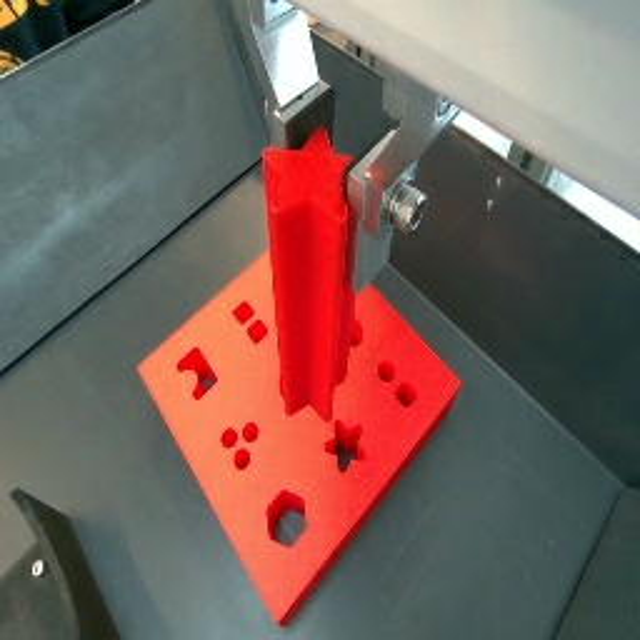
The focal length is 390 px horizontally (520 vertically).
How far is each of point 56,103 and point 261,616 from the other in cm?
45.4

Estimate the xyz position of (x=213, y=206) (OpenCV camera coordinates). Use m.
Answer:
(-0.141, -0.121, 0.554)

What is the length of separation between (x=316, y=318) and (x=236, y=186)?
18.16 inches

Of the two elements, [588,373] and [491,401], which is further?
[491,401]

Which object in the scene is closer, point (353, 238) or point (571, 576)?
point (353, 238)

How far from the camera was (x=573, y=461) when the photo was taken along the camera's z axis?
0.39 metres

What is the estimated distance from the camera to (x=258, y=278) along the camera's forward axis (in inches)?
17.15

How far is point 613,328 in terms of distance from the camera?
1.043 ft

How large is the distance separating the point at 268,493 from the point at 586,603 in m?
0.27

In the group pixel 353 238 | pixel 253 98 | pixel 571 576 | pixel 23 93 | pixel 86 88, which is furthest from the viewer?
pixel 253 98

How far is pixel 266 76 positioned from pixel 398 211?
0.171 ft

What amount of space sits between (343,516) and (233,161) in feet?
1.34

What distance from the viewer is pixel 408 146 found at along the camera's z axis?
108 mm

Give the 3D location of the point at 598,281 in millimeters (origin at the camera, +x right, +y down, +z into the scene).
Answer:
(230, -23, 311)

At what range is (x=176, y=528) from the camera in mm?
373

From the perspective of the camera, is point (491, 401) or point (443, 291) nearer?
point (491, 401)

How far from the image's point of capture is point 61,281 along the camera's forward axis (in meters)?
0.47

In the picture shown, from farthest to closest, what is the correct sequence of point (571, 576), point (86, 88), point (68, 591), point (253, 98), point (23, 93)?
1. point (253, 98)
2. point (86, 88)
3. point (23, 93)
4. point (571, 576)
5. point (68, 591)

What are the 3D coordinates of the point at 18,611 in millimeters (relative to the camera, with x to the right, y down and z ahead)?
(-260, 193, 342)

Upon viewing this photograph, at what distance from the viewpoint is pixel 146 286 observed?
1.630 ft

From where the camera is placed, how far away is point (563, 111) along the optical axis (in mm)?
61

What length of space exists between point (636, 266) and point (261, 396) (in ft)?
1.03

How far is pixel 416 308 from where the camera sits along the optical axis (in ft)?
1.54
